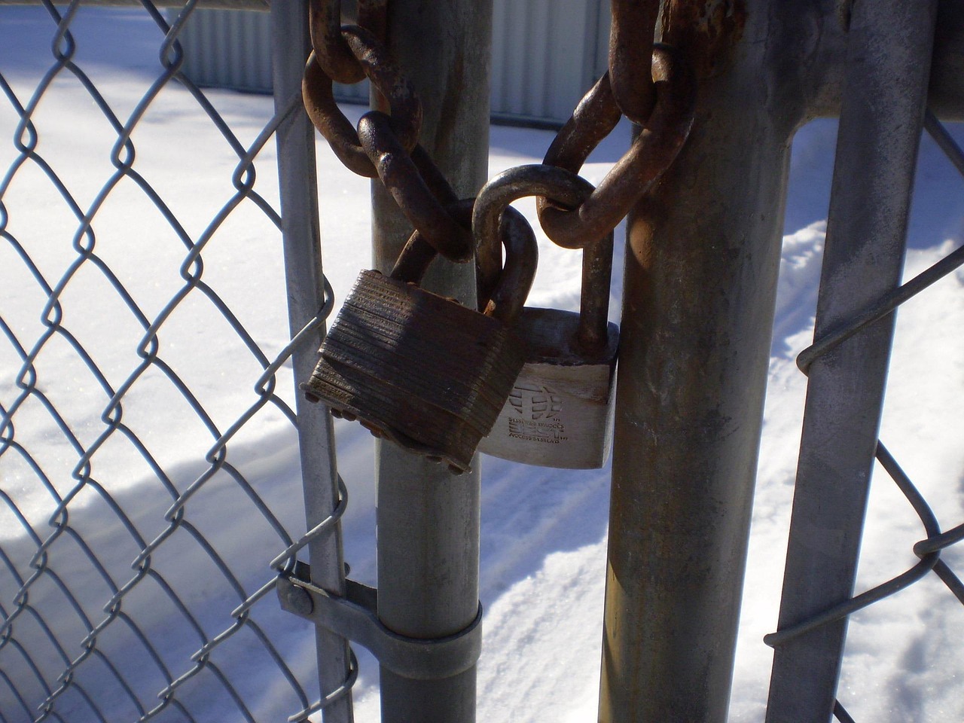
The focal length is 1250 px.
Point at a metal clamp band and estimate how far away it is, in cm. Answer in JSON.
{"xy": [376, 633], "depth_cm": 47.1}
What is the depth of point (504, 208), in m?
0.335
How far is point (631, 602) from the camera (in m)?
0.388
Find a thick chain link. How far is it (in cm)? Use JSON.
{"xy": [630, 164], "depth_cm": 31.6}
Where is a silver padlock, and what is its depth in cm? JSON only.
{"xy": [564, 378], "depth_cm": 37.7}
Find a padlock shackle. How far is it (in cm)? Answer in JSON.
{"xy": [561, 196], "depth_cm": 32.8}
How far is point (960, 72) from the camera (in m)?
0.315
